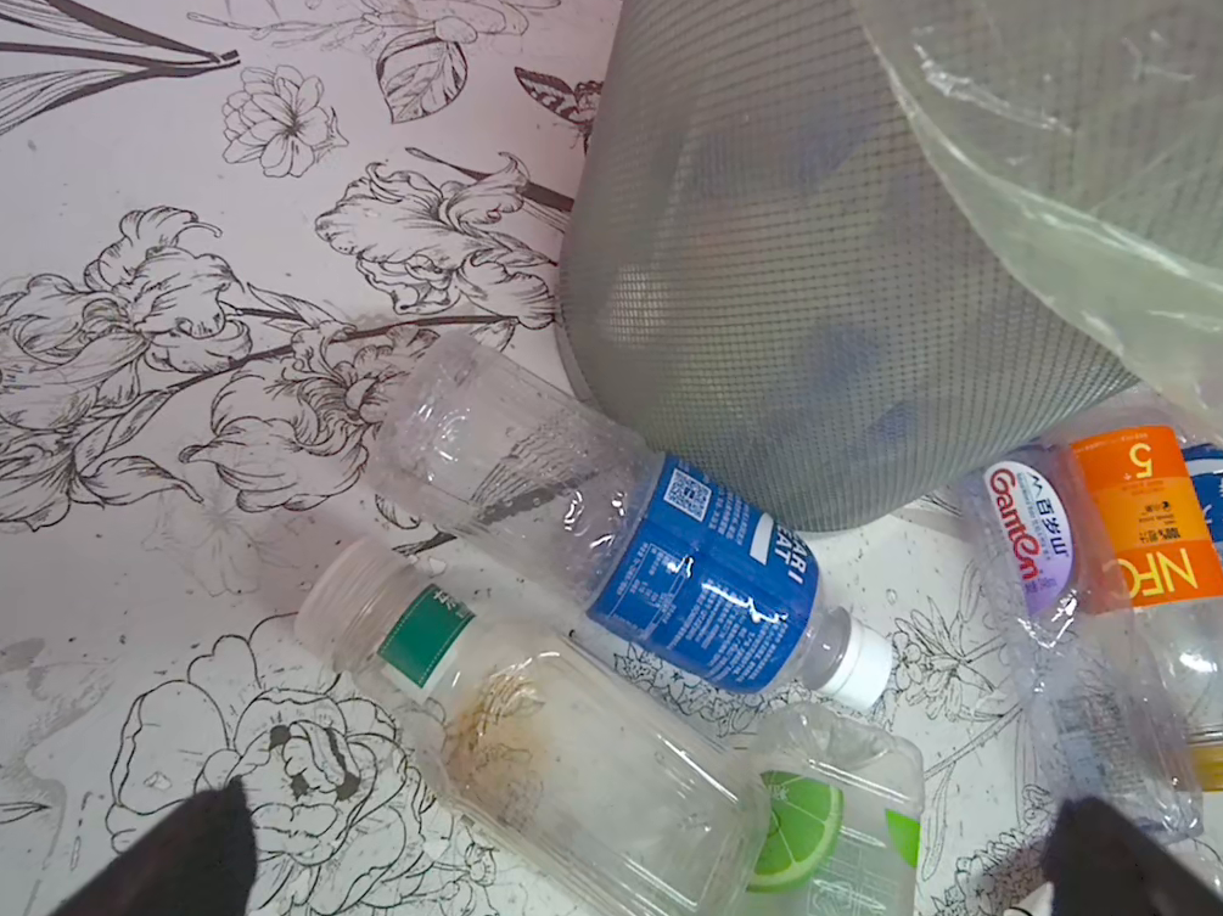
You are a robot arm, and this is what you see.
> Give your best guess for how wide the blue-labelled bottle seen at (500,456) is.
2.5 inches
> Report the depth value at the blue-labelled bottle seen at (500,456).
13.8 inches
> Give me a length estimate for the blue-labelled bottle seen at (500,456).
9.0 inches
